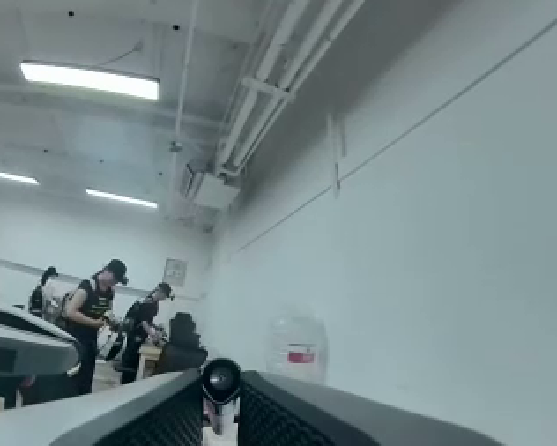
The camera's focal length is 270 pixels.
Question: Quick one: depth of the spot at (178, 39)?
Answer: 2.0 metres

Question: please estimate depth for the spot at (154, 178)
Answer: 4.0 metres

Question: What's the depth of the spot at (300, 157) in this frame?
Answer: 2.2 metres

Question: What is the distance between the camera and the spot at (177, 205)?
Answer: 4.5 metres

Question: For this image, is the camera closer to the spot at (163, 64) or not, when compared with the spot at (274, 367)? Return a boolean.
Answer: false

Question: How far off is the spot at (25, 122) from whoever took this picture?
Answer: 2.6 metres

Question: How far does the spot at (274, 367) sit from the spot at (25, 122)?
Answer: 4.3 metres

